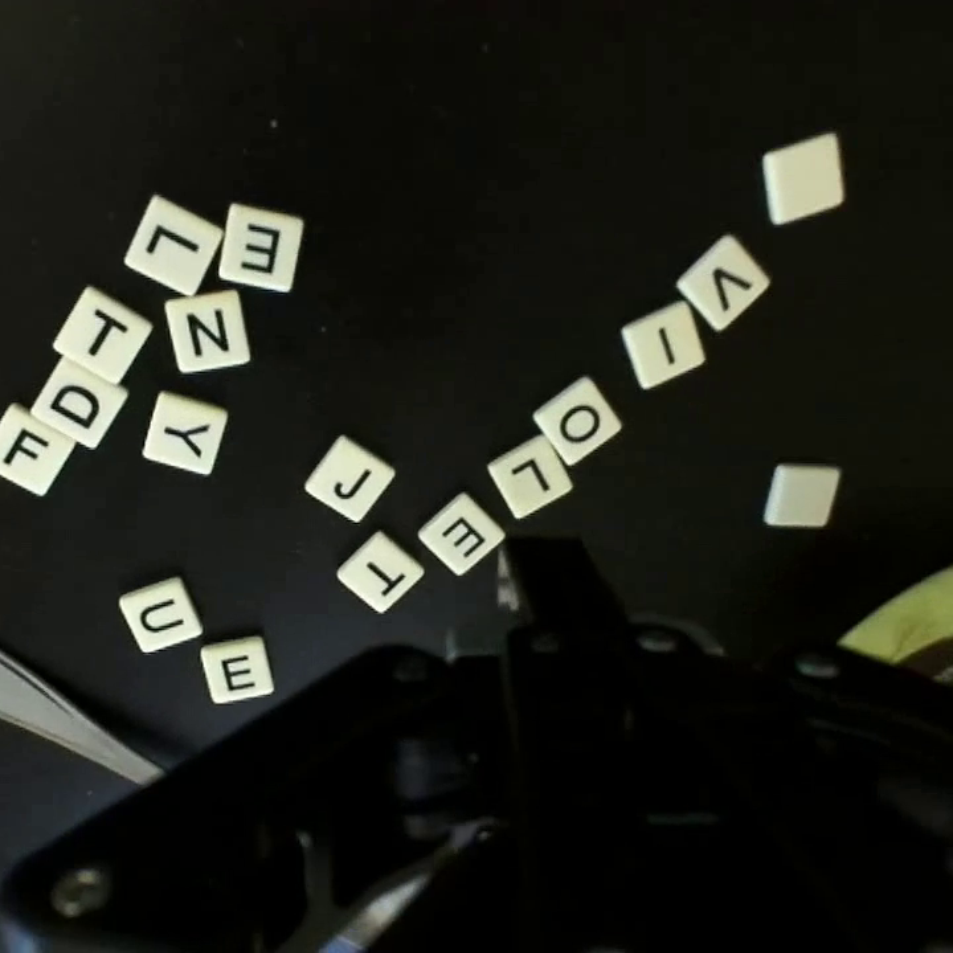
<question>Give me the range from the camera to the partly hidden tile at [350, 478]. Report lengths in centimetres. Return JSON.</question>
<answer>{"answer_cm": 27.5}</answer>
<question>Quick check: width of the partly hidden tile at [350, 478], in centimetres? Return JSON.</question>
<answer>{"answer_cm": 1.9}</answer>
